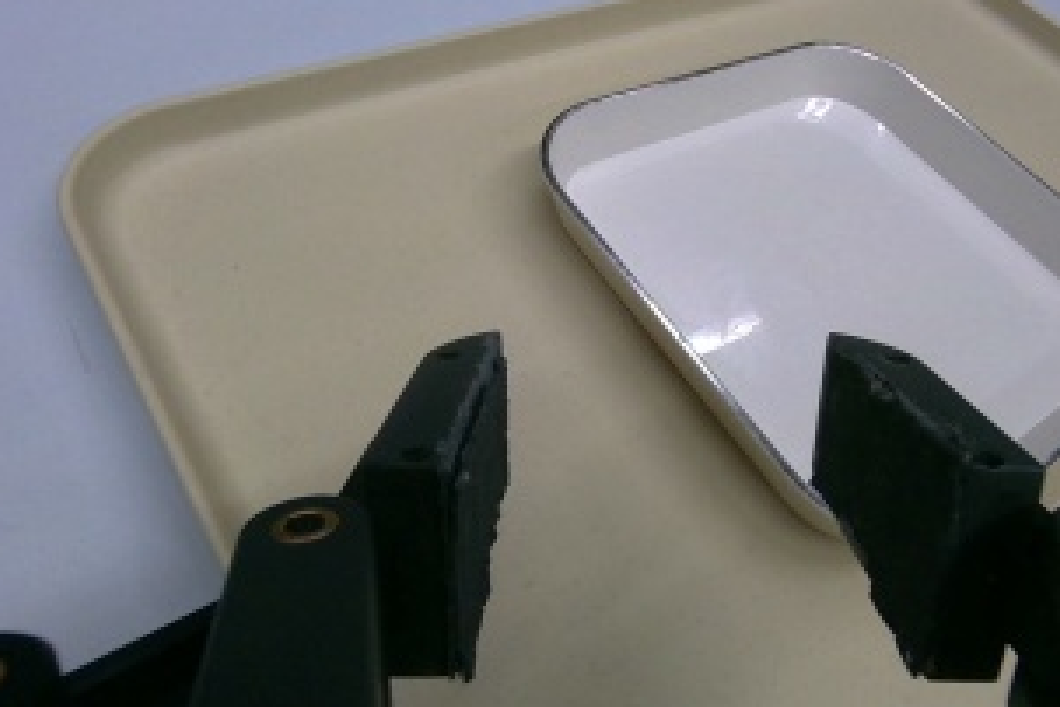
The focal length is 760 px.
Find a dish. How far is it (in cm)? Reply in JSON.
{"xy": [855, 257], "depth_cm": 24.0}
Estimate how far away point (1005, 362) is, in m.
0.227
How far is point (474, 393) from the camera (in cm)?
8.8
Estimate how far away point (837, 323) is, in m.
0.222
